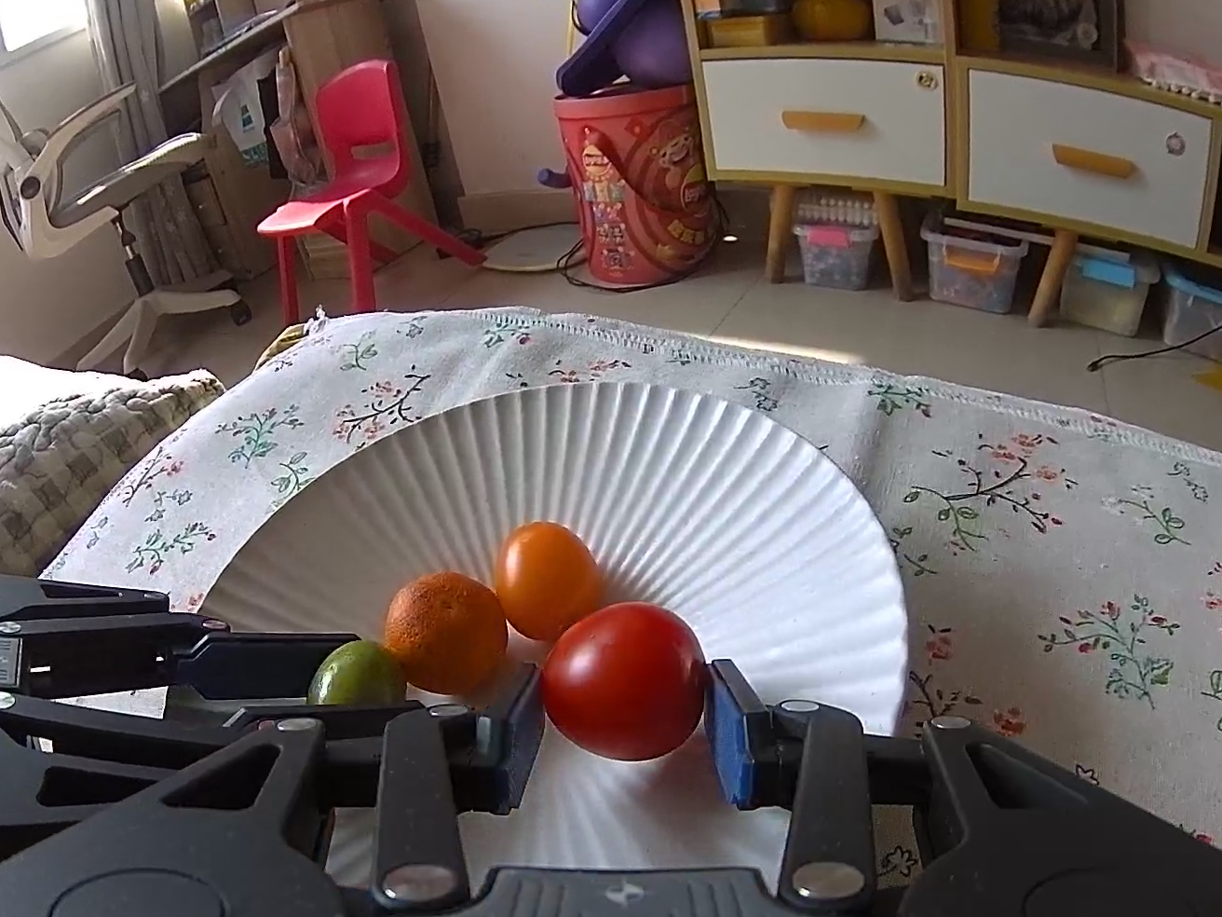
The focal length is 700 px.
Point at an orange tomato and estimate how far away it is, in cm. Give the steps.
Location: (547, 577)
Edges: (503, 609), (587, 546)
Size in the image = √((587 − 503)² + (609 − 546)²) = 105 px
Actual size ≈ 3.1 cm
Depth = focal length × actual size ÷ size in the image = 700 × 3.1 ÷ 105 = 20.7 cm
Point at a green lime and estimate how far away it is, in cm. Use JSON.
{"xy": [356, 675], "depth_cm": 16.8}
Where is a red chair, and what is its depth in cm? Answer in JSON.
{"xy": [349, 174], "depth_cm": 126.8}
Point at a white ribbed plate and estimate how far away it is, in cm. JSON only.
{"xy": [722, 500], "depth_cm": 21.2}
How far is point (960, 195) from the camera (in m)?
0.822
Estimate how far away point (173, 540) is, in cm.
28.8
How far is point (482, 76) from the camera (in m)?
1.315
